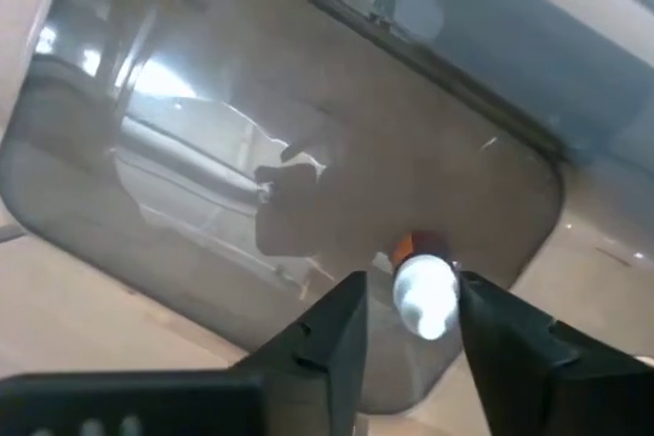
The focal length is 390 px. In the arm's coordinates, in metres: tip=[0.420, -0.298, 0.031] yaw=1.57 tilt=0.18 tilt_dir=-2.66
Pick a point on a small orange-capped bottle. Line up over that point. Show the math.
Small orange-capped bottle: pixel (424, 291)
Spot straight below the gripper: (417, 287)
Offset right in the picture ≈ 0.002 m
Offset up in the picture ≈ 0.002 m
Picture right, in the arm's axes = (cos(yaw), sin(yaw)) = (cos(1.57), sin(1.57)) = (0.001, 1.000)
Picture up, in the arm's axes = (-sin(yaw), cos(yaw)) = (-1.000, 0.001)
Move = offset right × picture right + offset up × picture up = 0.002 × (0.001, 1.000) + 0.002 × (-1.000, 0.001) = (-0.002, 0.002) m
Goal = tip + move = (0.420, -0.298) + (-0.002, 0.002) = (0.418, -0.296) m
Distance to move = √((-0.002)² + 0.002²) = 0.003 m
Already lined up (within 0.02 m)? 0.003 < 0.02, so yes
